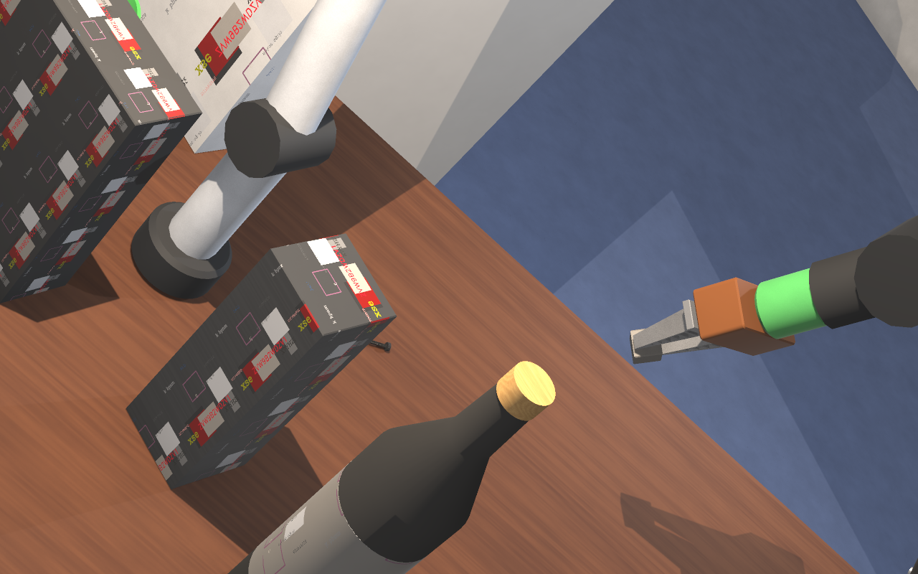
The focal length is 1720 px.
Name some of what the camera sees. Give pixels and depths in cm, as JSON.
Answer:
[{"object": "box", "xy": [259, 358], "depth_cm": 110.2}]

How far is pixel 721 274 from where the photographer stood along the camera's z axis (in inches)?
125.75

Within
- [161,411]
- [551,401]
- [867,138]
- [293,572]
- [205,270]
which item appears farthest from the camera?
[867,138]

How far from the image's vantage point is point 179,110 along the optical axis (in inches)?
43.10

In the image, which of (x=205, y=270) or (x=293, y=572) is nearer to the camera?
(x=293, y=572)

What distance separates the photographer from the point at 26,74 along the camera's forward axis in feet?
3.655

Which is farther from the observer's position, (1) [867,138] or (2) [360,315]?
(1) [867,138]

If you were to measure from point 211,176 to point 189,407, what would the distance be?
0.180 metres

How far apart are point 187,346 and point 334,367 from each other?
99 mm

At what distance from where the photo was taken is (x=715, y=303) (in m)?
1.212

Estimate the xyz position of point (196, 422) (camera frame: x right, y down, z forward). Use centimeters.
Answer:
(-17.6, 9.1, 115.1)

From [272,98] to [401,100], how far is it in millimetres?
1374

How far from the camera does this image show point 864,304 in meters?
1.163

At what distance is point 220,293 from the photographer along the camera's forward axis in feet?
4.329

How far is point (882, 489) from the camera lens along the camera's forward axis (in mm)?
3103

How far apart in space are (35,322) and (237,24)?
0.295 metres

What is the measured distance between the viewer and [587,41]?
3391 mm

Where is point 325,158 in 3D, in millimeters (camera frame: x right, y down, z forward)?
(-95, -91, 1222)
